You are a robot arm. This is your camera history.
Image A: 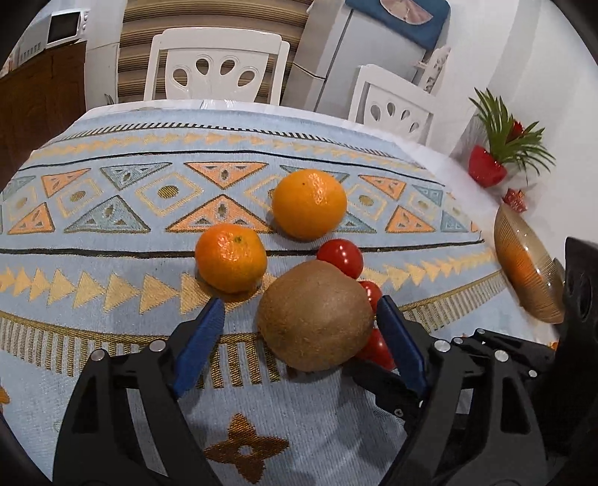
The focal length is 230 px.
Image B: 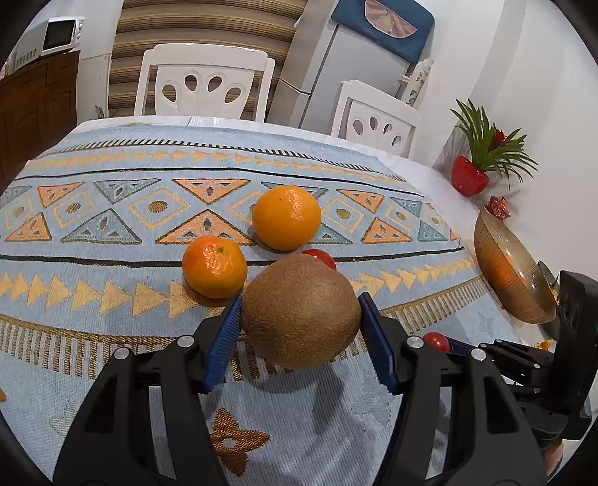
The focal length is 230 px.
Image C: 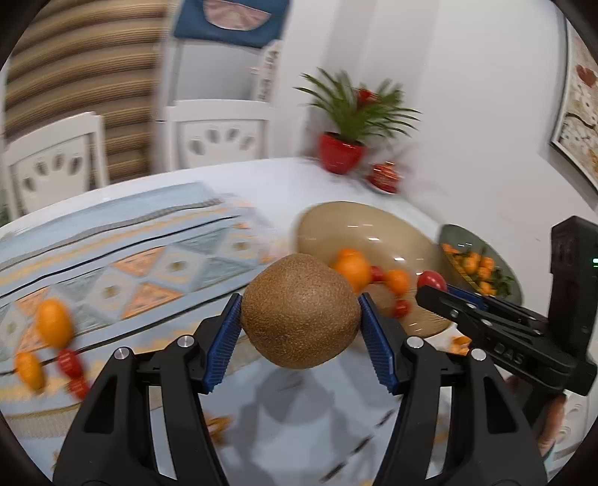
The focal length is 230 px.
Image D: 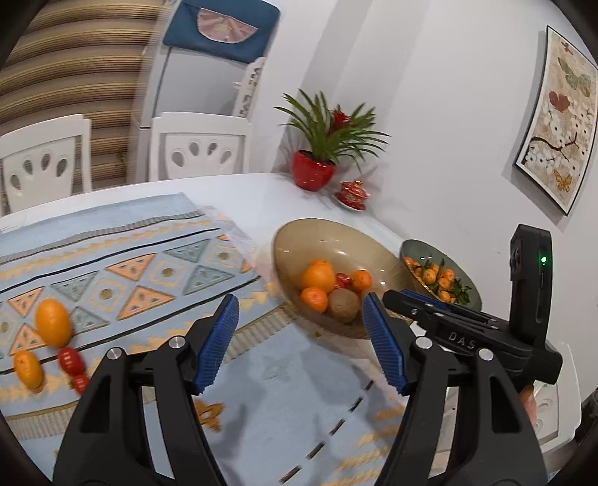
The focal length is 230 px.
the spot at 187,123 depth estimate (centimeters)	56.8
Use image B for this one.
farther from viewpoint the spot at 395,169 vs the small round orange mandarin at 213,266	spot at 395,169
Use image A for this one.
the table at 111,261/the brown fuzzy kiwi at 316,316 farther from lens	table
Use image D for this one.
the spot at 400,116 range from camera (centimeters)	64.9
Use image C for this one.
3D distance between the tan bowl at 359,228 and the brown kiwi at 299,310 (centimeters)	33.7
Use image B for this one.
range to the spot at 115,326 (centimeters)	10.5
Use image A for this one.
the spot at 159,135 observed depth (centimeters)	22.1
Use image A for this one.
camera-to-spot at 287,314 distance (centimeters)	10.0
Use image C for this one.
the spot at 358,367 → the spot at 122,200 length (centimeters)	49.5
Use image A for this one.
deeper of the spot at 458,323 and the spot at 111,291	spot at 458,323
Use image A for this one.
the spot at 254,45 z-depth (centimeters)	42.9
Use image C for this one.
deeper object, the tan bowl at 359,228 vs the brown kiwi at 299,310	tan bowl
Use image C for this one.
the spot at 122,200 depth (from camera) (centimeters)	35.9
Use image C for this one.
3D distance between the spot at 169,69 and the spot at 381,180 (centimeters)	99.4
